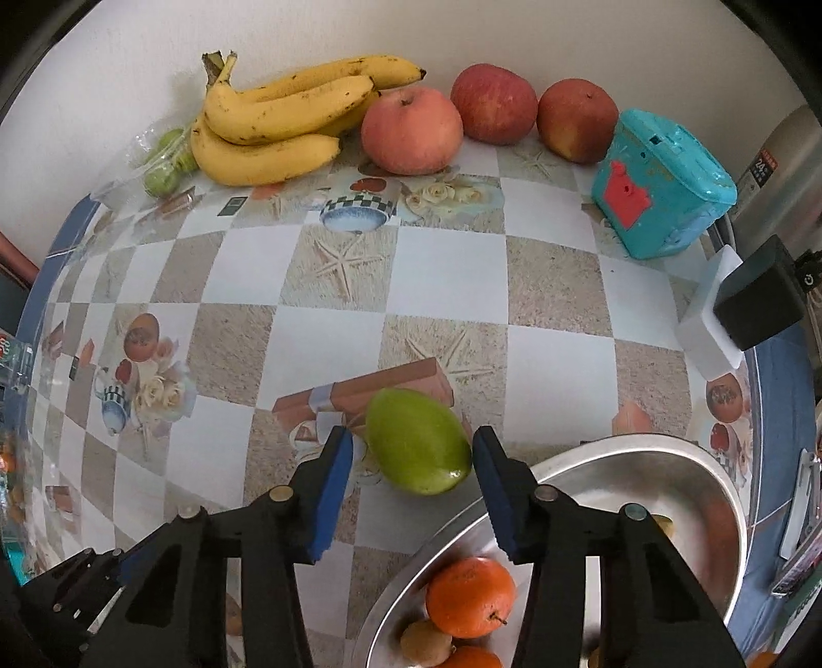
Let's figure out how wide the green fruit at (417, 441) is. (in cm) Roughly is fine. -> I'd say 4 centimetres.
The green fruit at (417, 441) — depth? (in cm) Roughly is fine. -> Looks like 11 centimetres.
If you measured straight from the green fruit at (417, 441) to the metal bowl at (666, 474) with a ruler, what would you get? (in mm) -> Roughly 131 millimetres.
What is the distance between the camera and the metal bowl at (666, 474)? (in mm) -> Depth: 112 millimetres.
